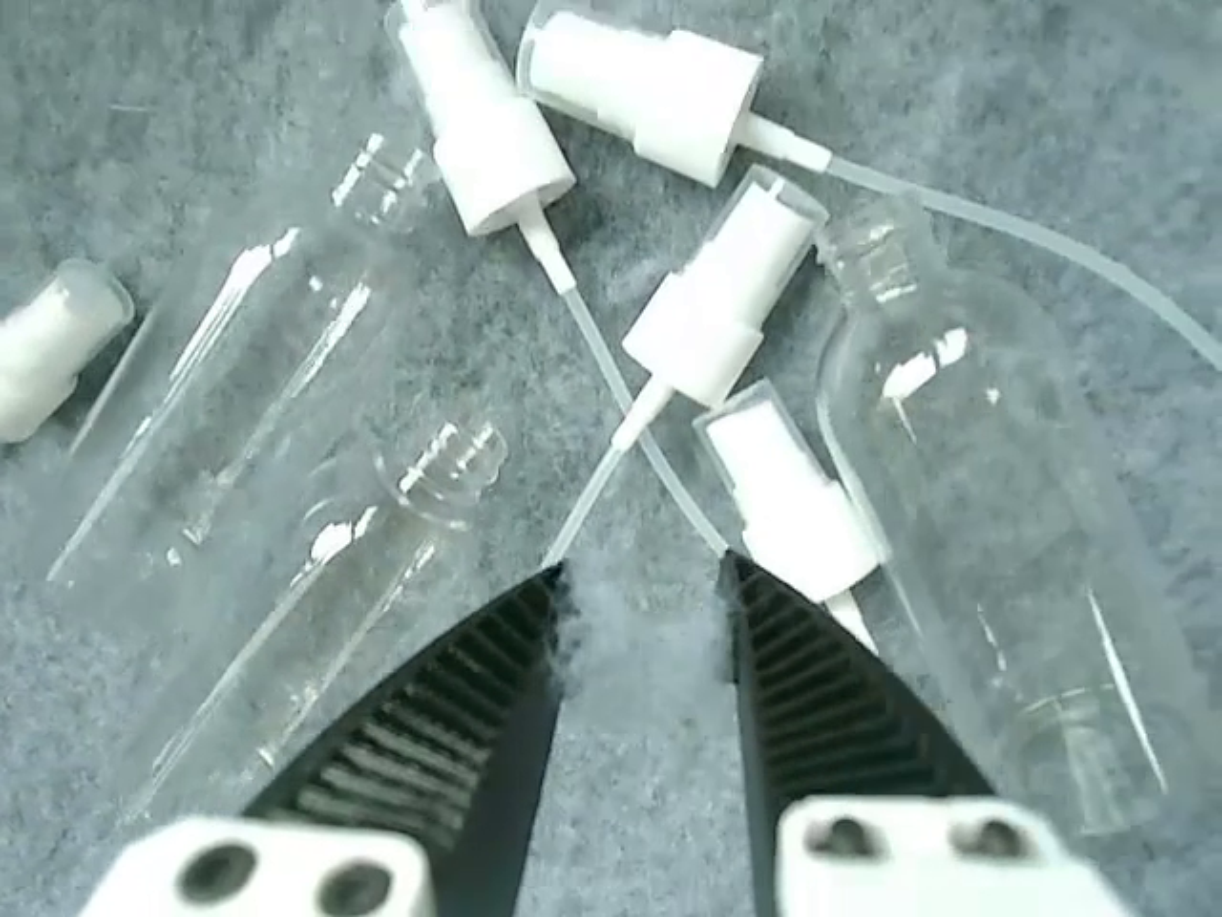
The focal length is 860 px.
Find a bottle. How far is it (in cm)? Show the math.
Location: (965, 444)
Edge pixels: (867, 209), (1125, 828)
Apparent size = sqrt((1125 - 867)^2 + (828 - 209)^2) = 671 px
True size ≈ 14.5 cm
Depth = focal length * true size / apparent size = 860 * 14.5 / 671 = 18.6 cm
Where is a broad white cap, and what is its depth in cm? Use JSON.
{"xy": [676, 94], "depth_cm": 15.3}
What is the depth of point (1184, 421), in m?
0.17
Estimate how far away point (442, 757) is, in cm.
9.2
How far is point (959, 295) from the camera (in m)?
0.17
